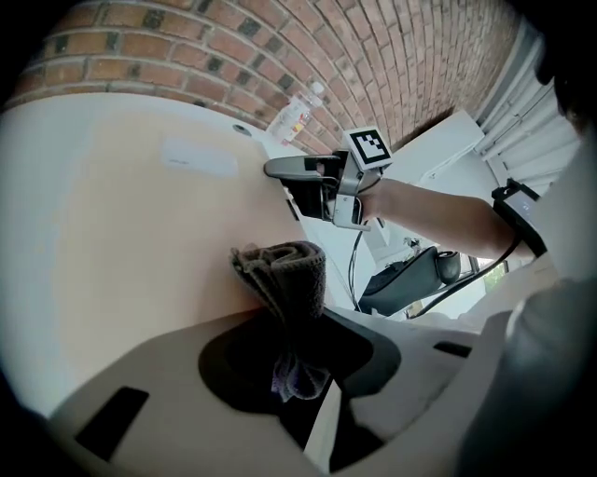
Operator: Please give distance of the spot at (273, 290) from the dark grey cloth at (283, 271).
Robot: approximately 1.3 cm
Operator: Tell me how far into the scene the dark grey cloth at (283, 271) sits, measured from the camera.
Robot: approximately 7.4 cm
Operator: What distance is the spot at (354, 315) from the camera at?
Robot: approximately 7.8 cm
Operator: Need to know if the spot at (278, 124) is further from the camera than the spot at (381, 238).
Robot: no
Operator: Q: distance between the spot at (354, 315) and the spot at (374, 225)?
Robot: approximately 114.8 cm
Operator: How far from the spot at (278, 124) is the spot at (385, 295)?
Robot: approximately 98.7 cm
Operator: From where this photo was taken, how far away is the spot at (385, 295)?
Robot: approximately 73.4 cm
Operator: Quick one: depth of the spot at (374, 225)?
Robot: approximately 105.3 cm
